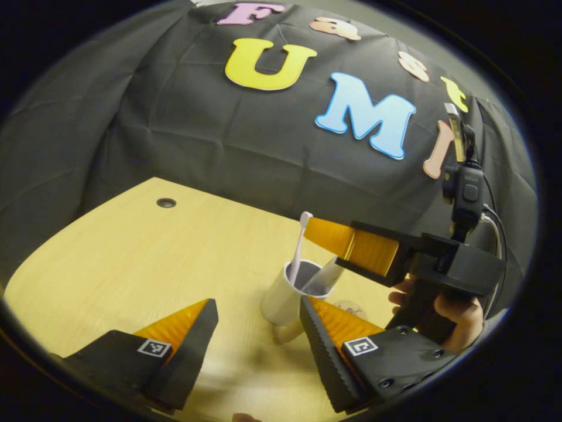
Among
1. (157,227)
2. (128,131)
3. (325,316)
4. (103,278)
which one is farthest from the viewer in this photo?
(128,131)

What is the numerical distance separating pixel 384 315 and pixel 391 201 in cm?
56.8

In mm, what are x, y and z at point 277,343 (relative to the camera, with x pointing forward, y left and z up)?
(219, -4, -229)

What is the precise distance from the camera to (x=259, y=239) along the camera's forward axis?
1.615 ft

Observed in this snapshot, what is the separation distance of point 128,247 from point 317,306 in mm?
364

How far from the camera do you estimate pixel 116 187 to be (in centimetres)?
63.5

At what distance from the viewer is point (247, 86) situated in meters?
0.559

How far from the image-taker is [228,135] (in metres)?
0.629

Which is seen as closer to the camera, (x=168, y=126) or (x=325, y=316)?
(x=325, y=316)

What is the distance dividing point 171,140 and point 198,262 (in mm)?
597

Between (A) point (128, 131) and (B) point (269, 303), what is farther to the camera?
(A) point (128, 131)

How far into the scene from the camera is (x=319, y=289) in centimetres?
23.4

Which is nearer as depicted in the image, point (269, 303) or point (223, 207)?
point (269, 303)

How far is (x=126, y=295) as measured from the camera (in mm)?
185

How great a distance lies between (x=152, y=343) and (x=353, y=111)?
32.39 inches

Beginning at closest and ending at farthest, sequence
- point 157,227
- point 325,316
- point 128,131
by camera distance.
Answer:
point 325,316 < point 157,227 < point 128,131

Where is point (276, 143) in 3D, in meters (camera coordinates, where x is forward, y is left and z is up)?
(0.649, 0.010, 0.282)

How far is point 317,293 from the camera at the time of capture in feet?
0.776

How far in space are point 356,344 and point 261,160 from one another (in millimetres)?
679

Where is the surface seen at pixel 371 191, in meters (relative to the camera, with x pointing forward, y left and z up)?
(0.721, -0.382, 0.092)

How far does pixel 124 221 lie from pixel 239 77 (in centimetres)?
69.3

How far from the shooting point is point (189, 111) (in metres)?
0.579

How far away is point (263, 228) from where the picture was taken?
1.826 ft
